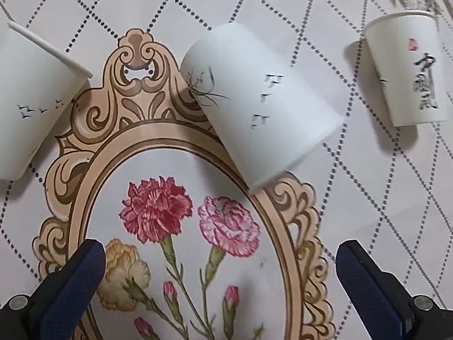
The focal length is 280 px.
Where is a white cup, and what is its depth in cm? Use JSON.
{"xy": [266, 116], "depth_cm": 13.8}
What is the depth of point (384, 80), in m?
0.200
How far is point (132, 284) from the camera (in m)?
0.181
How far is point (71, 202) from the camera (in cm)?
18.2
